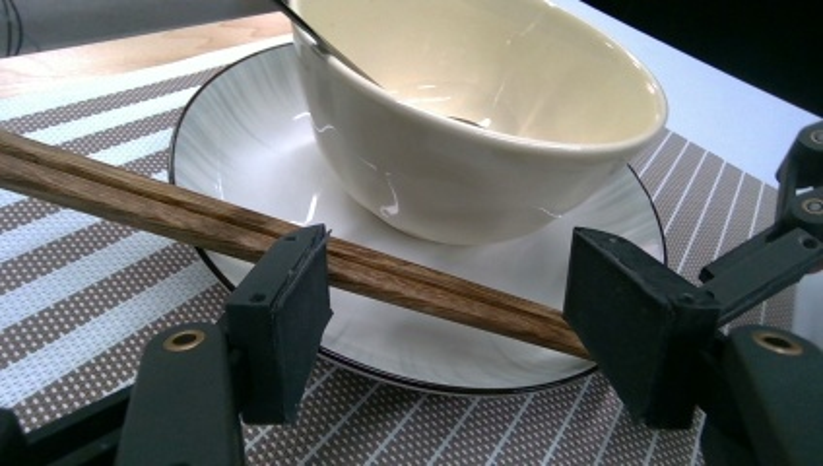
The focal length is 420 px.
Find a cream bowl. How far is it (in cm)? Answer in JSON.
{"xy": [497, 63], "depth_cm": 18.5}
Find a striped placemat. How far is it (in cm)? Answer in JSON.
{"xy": [101, 282], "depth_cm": 12.8}
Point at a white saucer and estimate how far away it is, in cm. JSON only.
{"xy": [247, 160], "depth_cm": 15.9}
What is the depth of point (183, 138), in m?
0.132
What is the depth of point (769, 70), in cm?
81.9
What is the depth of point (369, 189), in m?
0.129
